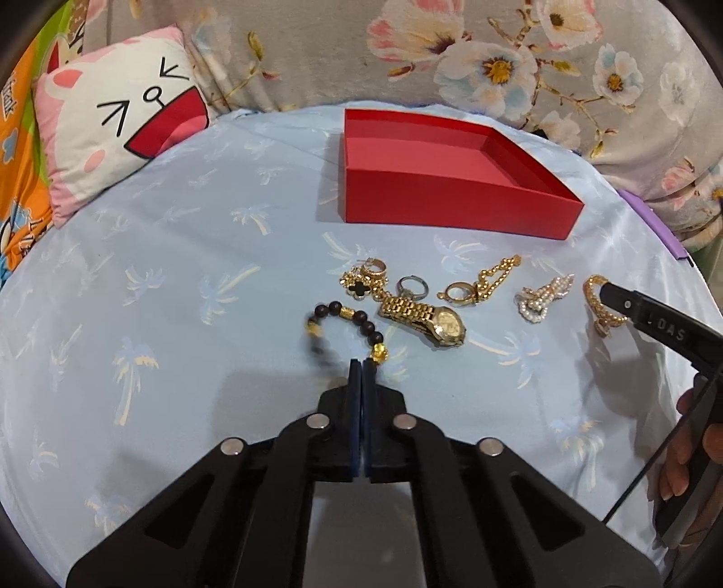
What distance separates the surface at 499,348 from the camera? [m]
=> Looks like 0.150 m.
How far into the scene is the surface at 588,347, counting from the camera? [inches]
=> That's 5.9 in.
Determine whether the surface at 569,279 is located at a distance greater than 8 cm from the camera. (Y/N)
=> Y
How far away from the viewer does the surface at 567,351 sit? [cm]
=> About 14.9 cm.
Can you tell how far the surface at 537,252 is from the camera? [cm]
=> Close to 22.1 cm.
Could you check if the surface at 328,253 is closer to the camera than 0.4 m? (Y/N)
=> Y
